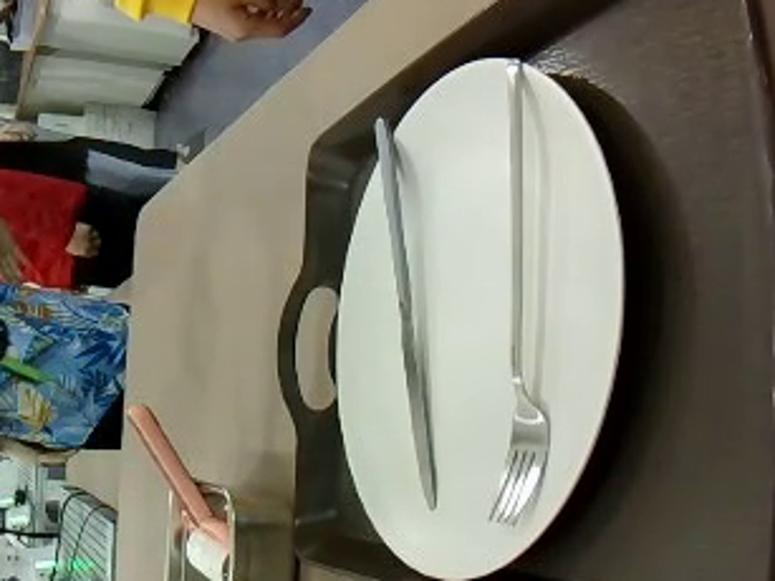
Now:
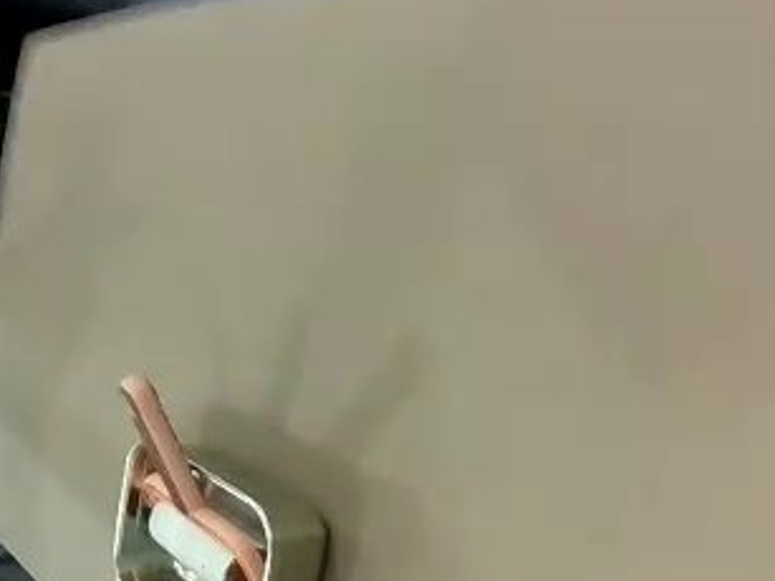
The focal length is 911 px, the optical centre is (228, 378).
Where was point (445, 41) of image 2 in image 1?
[336, 104]
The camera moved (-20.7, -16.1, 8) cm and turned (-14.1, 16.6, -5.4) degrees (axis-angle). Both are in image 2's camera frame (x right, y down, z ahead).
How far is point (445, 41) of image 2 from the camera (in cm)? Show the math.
In image 1: (336, 104)
Lens distortion: too large to triangulate
Estimated depth ≈ 51.5 cm
